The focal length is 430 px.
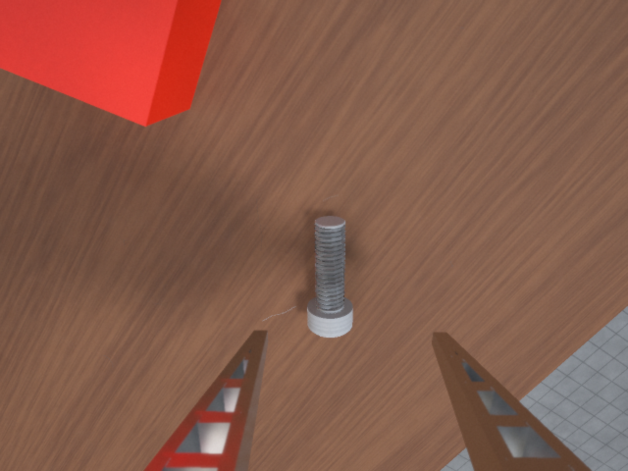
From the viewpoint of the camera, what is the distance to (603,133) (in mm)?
156

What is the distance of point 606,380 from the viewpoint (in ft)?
3.732

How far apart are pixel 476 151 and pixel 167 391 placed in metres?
0.174

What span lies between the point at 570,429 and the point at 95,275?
1409 mm

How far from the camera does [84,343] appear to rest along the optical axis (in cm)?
19.7

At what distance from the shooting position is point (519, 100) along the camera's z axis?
152 millimetres

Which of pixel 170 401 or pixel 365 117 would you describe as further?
pixel 170 401

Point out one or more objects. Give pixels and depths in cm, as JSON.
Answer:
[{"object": "cube", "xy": [111, 51], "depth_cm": 11.0}, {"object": "bolt", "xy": [330, 281], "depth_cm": 16.6}]

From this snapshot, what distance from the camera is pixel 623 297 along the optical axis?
0.595 ft

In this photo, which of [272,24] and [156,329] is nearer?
[272,24]

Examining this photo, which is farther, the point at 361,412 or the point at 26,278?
the point at 361,412

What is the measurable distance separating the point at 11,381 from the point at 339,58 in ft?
0.689

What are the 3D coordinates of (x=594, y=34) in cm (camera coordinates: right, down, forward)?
(9.4, -6.7, 14.3)

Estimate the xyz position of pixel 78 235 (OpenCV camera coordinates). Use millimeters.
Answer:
(-97, 0, 176)

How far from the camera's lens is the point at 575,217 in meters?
0.168

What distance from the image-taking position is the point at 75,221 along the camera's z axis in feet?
0.569

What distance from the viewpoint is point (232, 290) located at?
0.184m

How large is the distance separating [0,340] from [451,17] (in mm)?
231
